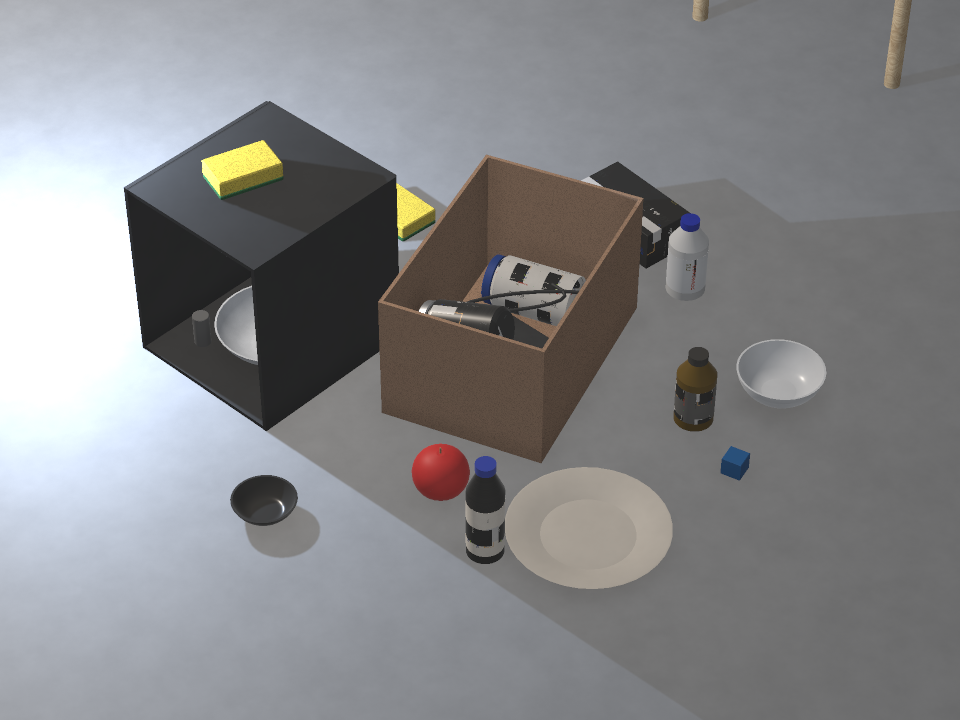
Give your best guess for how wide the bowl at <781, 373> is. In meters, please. 0.13 m
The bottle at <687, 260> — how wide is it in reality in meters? 0.06 m
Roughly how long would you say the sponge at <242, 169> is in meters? 0.11 m
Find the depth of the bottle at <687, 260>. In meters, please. 3.87 m
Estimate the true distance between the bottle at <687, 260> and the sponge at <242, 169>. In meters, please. 0.72 m
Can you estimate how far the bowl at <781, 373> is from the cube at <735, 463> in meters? 0.24 m
